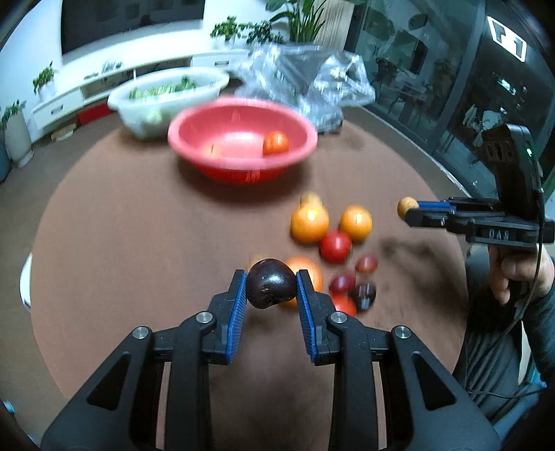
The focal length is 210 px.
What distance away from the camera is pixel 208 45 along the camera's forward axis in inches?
56.10

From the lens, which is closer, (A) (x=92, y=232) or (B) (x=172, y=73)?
(A) (x=92, y=232)

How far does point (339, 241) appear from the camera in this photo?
0.648 feet

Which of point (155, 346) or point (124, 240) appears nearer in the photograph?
point (155, 346)

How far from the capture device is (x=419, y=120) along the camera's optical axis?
171.5 cm

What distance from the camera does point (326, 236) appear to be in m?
0.205

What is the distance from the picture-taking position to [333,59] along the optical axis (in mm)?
340

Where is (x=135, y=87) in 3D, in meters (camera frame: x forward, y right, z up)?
(0.321, -0.288, 0.289)

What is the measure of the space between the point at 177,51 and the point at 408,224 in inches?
86.01

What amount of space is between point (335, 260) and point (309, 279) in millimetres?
99

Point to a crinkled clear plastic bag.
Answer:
(312, 80)

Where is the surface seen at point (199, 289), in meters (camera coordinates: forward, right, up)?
(0.176, -0.063, -0.059)

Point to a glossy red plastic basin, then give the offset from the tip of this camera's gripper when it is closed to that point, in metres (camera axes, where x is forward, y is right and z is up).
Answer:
(243, 139), offset (0.200, -0.045, 0.172)

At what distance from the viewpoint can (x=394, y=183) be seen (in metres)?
0.328

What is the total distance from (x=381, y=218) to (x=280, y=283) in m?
0.218

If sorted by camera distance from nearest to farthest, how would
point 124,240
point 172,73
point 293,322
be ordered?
point 293,322 → point 124,240 → point 172,73

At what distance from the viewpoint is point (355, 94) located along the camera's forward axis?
305 mm

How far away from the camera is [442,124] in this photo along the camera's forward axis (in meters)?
1.474

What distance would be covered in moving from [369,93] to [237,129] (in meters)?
0.247
